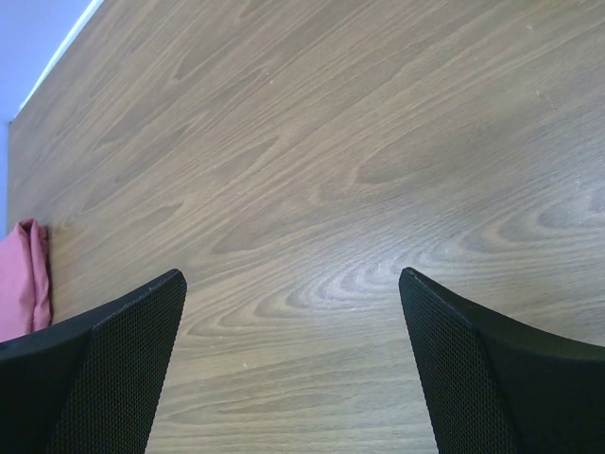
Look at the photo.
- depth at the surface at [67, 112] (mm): 596
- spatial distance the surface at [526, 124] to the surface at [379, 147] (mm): 89
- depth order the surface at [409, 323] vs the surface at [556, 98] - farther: surface at [556, 98]
